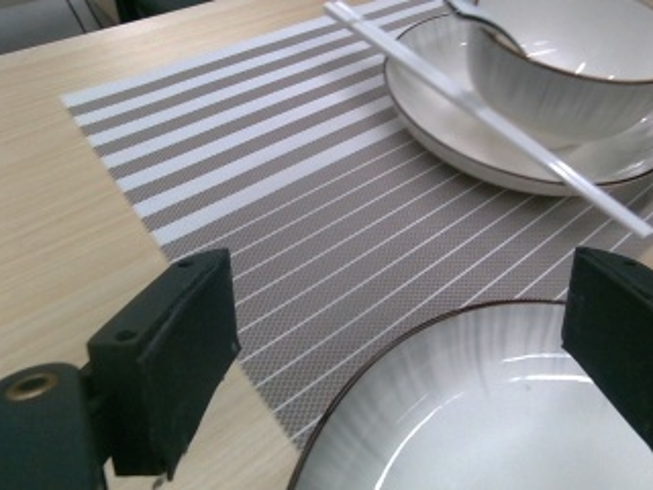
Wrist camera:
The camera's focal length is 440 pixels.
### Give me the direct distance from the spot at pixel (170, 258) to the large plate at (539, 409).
Approximately 177 millimetres

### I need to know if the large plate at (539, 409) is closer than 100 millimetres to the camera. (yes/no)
No

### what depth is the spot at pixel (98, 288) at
Approximately 211 millimetres

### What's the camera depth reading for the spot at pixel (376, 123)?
Approximately 288 millimetres

